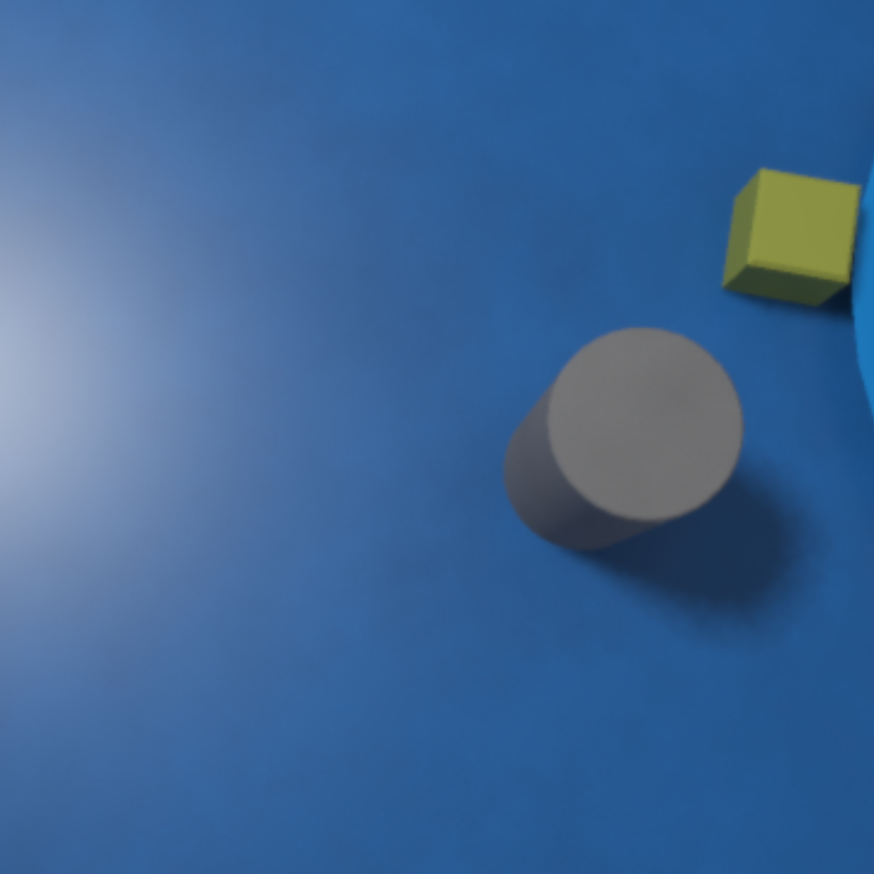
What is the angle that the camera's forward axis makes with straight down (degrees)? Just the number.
10

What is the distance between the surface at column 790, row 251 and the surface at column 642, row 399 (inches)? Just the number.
3.9

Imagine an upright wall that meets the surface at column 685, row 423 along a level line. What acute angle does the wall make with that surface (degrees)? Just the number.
90

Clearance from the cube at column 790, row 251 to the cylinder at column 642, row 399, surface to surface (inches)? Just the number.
1.9

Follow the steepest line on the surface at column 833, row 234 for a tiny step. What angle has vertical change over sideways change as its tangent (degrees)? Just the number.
0

